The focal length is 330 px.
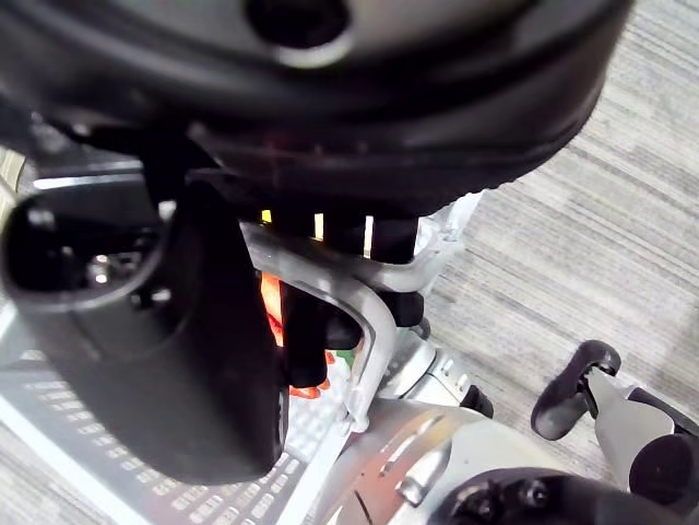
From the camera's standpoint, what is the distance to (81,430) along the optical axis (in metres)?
0.268

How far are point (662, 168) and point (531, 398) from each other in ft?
1.505

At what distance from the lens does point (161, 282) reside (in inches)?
1.77

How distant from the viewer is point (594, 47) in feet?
0.135

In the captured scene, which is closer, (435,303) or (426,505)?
(426,505)

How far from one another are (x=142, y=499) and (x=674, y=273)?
31.16 inches

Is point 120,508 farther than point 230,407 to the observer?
Yes

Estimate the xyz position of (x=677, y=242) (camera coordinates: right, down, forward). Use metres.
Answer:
(0.553, -0.043, 0.556)

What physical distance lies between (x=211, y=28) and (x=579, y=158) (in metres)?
0.699

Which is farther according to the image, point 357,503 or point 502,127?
point 357,503

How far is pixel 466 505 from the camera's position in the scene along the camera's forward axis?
9.4 cm

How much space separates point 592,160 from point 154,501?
2.455ft

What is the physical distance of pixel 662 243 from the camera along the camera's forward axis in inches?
22.04

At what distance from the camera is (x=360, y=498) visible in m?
0.148

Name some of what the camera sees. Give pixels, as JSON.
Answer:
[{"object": "red-orange vegetable", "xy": [271, 310]}]

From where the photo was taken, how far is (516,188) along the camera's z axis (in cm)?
59.3

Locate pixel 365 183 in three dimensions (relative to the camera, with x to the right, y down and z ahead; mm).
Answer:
(2, -14, 53)

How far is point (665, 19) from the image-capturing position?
548mm
